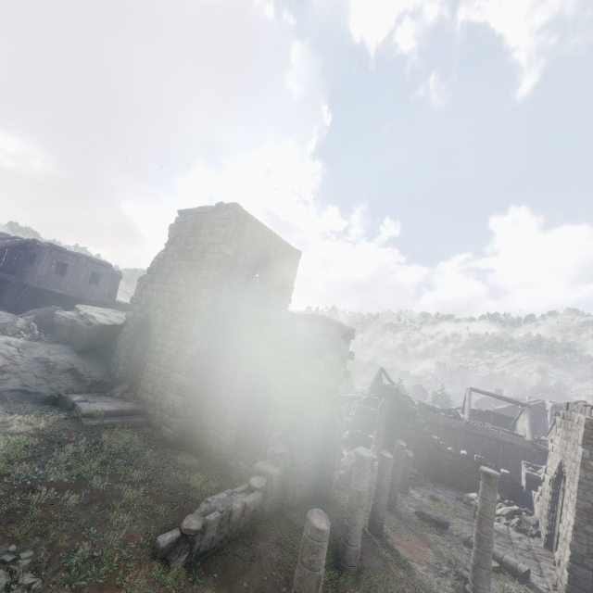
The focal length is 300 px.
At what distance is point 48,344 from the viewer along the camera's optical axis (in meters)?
14.7

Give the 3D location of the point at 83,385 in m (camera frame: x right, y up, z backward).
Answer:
(-9.70, -4.08, -13.53)

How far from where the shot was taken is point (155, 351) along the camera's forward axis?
1367cm

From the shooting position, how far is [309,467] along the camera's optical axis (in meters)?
11.6

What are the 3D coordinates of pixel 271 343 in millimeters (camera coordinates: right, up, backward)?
(-975, -1858, -11773)

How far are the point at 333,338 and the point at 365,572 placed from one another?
264 inches

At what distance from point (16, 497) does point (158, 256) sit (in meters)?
11.2

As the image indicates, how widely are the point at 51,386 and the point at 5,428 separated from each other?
13.9 feet

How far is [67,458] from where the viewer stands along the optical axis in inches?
329

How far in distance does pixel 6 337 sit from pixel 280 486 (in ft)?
44.5

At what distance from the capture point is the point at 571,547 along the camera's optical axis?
10.7 m

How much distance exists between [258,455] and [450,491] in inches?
549

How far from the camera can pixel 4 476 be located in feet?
22.8

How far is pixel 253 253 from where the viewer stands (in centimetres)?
1480

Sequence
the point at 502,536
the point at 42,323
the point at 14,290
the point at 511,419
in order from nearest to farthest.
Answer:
1. the point at 502,536
2. the point at 42,323
3. the point at 14,290
4. the point at 511,419

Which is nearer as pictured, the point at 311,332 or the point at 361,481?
the point at 361,481

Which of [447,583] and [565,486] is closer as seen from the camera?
[447,583]

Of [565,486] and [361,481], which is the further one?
[565,486]

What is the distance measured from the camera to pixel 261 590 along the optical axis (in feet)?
22.7

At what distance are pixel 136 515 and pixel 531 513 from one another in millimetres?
21071

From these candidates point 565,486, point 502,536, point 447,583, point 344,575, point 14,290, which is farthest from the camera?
point 14,290

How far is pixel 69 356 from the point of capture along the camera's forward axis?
14094 millimetres

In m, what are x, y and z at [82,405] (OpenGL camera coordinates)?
(-8.31, -4.23, -11.53)
